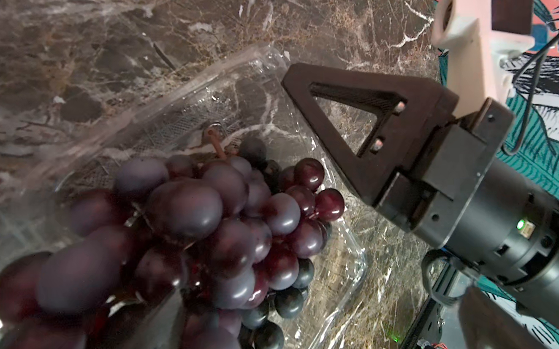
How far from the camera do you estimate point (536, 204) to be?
0.367ft

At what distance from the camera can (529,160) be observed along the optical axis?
46.3cm

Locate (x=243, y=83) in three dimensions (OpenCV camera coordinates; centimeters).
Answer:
(-2.5, -6.3, 20.8)

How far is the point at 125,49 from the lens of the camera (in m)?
0.160

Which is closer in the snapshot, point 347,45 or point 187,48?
point 187,48

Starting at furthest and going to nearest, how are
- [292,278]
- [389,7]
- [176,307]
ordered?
1. [389,7]
2. [292,278]
3. [176,307]

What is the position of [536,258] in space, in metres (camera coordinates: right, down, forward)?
(0.113, 0.035, 0.115)

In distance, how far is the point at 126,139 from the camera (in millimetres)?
166

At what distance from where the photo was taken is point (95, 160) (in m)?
0.158

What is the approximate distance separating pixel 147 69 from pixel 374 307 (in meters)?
0.335

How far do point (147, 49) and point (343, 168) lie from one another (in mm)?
128

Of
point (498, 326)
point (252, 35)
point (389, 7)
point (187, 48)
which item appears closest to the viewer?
point (498, 326)

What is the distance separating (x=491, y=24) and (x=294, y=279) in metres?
0.156

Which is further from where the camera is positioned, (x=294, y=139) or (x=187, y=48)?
(x=294, y=139)

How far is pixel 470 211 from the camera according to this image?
114mm

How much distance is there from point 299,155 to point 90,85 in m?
0.150

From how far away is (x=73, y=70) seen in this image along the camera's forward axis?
0.148 meters

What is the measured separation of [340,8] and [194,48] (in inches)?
6.60

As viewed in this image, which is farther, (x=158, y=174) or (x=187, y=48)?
(x=187, y=48)

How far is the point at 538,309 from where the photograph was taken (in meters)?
0.123

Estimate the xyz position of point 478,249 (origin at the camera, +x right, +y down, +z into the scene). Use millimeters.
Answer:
(89, 31, 120)

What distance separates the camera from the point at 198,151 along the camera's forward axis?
0.192 m

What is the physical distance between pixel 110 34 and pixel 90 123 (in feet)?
0.145
